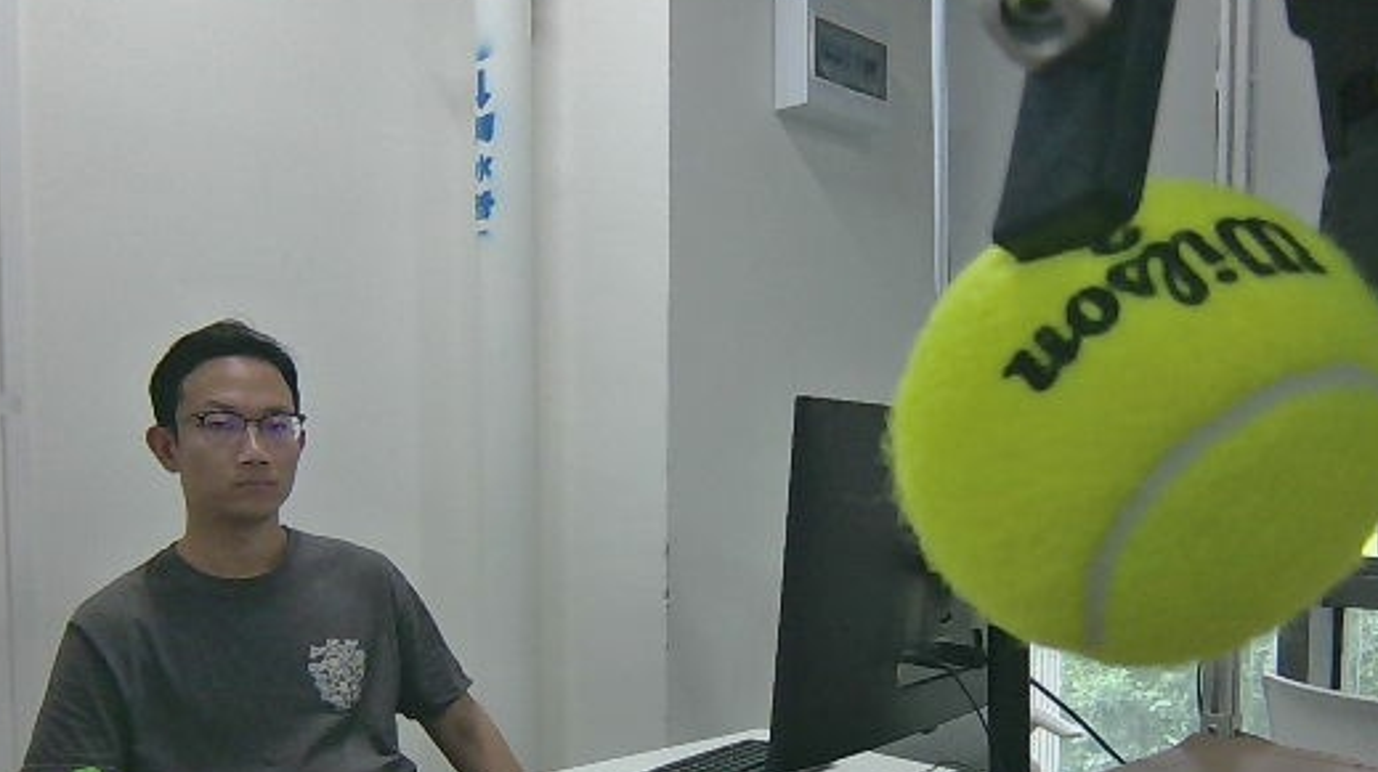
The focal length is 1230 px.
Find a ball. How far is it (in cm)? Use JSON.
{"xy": [1145, 423], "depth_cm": 14.5}
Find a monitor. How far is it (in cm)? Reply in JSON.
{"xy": [885, 659], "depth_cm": 114.1}
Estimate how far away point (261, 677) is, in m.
1.618
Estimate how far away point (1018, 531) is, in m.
0.156
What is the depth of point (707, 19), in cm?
240.4
